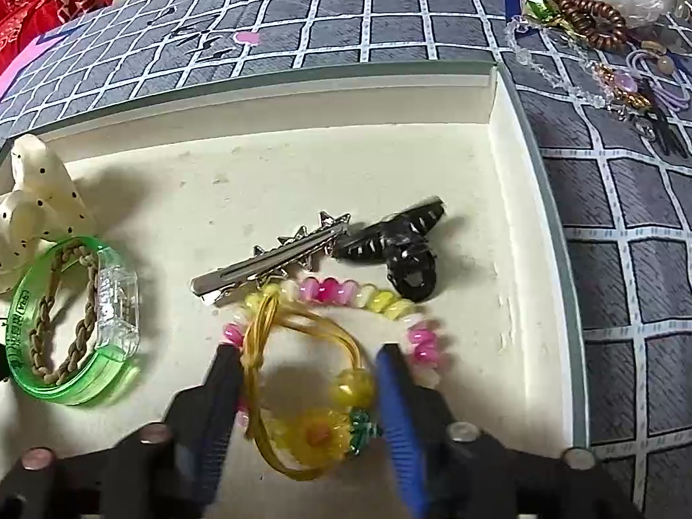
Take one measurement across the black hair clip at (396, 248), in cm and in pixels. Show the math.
True size ≈ 3.1 cm
Edge pixels: (383, 219), (420, 301)
Apparent size = √((420 - 383)² + (301 - 219)²) = 90 px
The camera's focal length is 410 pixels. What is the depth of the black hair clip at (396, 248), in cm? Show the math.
Depth = focal length · true size / apparent size = 410 · 3.1 / 90 = 14.1 cm
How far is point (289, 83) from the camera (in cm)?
16.7
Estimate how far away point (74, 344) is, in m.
0.15
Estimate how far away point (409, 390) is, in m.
0.09
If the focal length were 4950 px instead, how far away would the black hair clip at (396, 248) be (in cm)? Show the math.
Depth = focal length · true size / apparent size = 4950 · 3.1 / 90 = 170.5 cm
